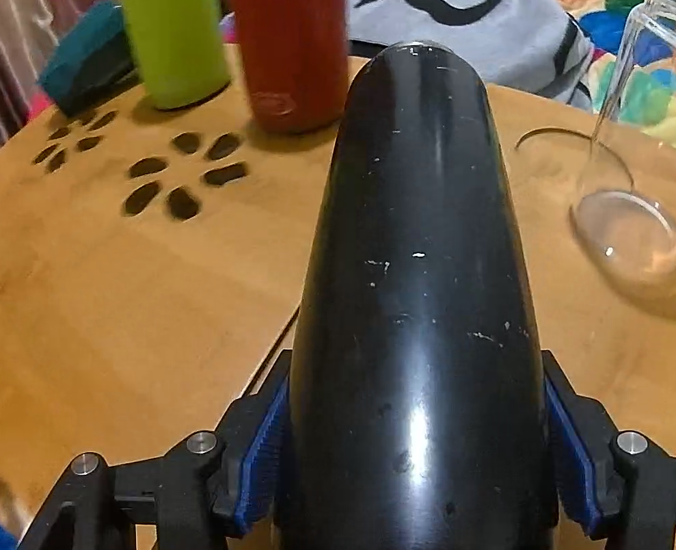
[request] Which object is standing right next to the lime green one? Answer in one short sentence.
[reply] The red cylindrical object is next to the lime green one.
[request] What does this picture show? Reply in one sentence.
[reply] A robotic gripper with blue pads is around a scuffed black cylindrical object above a wooden table that has other colourful items and a clear glass object on it.
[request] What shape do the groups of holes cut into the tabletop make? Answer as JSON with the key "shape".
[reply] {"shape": "flower"}
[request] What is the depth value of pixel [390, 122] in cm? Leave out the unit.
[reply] 12.5
